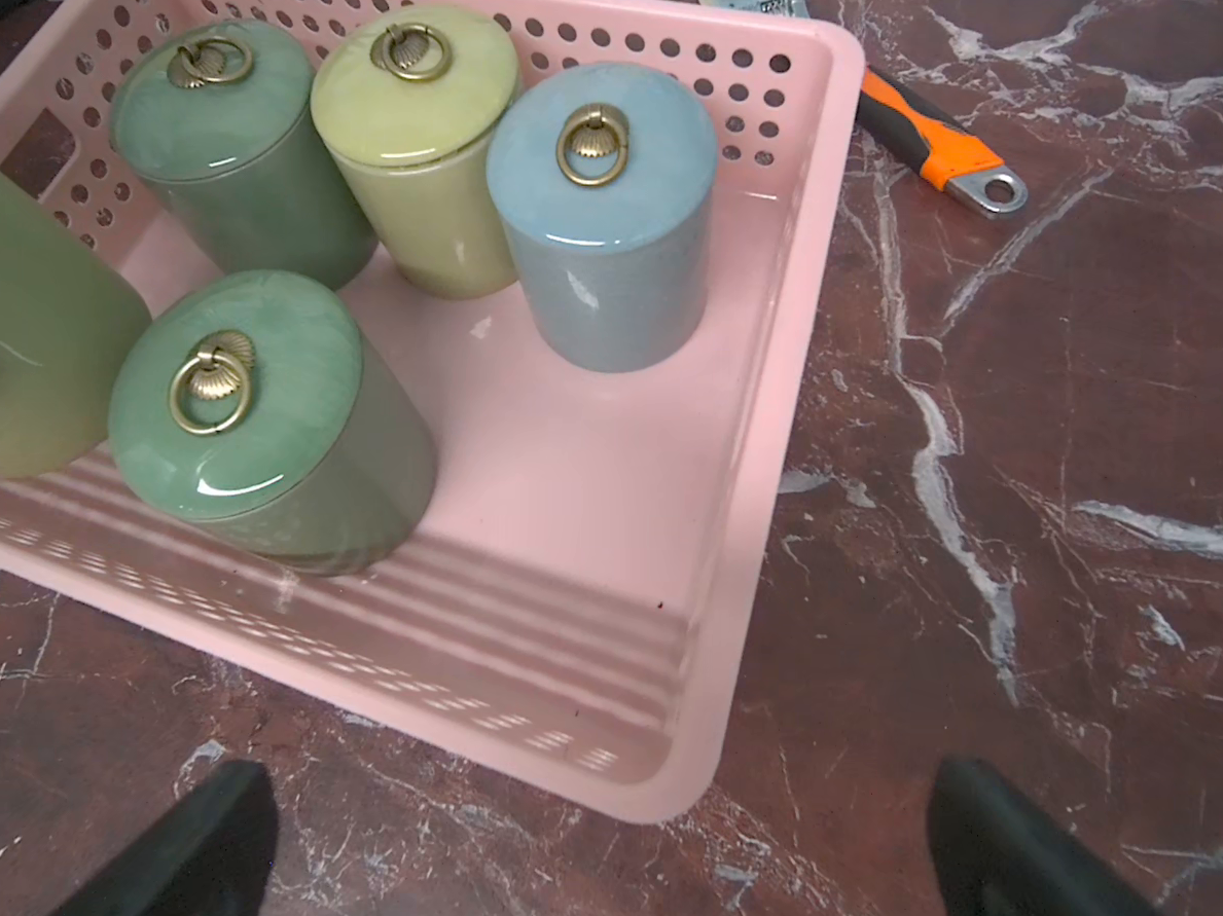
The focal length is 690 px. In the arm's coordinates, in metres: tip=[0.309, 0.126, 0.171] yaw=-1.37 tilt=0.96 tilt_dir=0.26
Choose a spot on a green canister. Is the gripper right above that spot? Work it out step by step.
Green canister: pixel (267, 423)
Spot straight below the gripper: (624, 798)
Offset right in the picture ~ -0.102 m
Offset up in the picture ~ 0.088 m
Picture right, in the arm's axes = (cos(yaw), sin(yaw)) = (cos(-1.37), sin(-1.37)) = (0.199, -0.980)
Picture up, in the arm's axes = (-sin(yaw), cos(yaw)) = (0.980, 0.199)
Move = offset right * picture right + offset up * picture up = -0.102 * (0.199, -0.980) + 0.088 * (0.980, 0.199) = (0.066, 0.117) m
Goal = tip + move = (0.309, 0.126) + (0.066, 0.117) = (0.375, 0.243) m
Distance to move = sqrt(0.066**2 + 0.117**2) = 0.134 m
Lined up (within 0.02 m)? 0.134 >= 0.02, so no
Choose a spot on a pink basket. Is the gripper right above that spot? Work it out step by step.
Pink basket: pixel (542, 636)
Spot straight below the gripper: (624, 798)
Offset right in the picture ~ -0.034 m
Offset up in the picture ~ 0.050 m
Picture right, in the arm's axes = (cos(yaw), sin(yaw)) = (cos(-1.37), sin(-1.37)) = (0.199, -0.980)
Picture up, in the arm's axes = (-sin(yaw), cos(yaw)) = (0.980, 0.199)
Move = offset right * picture right + offset up * picture up = -0.034 * (0.199, -0.980) + 0.050 * (0.980, 0.199) = (0.042, 0.043) m
Goal = tip + move = (0.309, 0.126) + (0.042, 0.043) = (0.351, 0.169) m
Distance to move = sqrt(0.042**2 + 0.043**2) = 0.060 m
Lined up (within 0.02 m)? 0.060 >= 0.02, so no
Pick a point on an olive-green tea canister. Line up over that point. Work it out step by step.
Olive-green tea canister: pixel (419, 84)
Spot straight below the gripper: (624, 798)
Offset right in the picture ~ -0.071 m
Offset up in the picture ~ 0.208 m
Picture right, in the arm's axes = (cos(yaw), sin(yaw)) = (cos(-1.37), sin(-1.37)) = (0.199, -0.980)
Picture up, in the arm's axes = (-sin(yaw), cos(yaw)) = (0.980, 0.199)
Move = offset right * picture right + offset up * picture up = -0.071 * (0.199, -0.980) + 0.208 * (0.980, 0.199) = (0.190, 0.111) m
Goal = tip + move = (0.309, 0.126) + (0.190, 0.111) = (0.499, 0.237) m
Distance to move = sqrt(0.190**2 + 0.111**2) = 0.220 m
Already lined up (within 0.02 m)? 0.220 >= 0.02, so no
